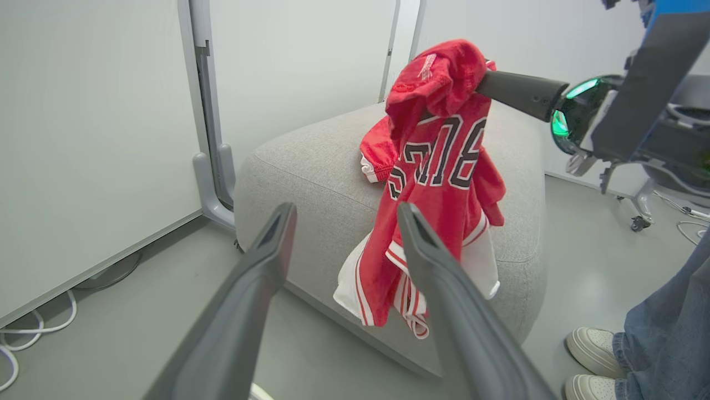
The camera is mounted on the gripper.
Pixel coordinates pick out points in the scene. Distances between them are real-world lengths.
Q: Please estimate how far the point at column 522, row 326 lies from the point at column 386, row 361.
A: approx 29.2 cm
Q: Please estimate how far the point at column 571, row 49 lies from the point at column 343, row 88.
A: approx 97.1 cm
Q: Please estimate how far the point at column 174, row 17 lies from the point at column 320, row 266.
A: approx 57.4 cm
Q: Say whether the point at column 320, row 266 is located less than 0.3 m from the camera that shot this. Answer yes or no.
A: no
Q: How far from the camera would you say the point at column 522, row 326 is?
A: It's roughly 34.5 cm from the lens.
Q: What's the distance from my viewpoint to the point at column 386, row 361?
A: It's roughly 53.3 cm from the lens.
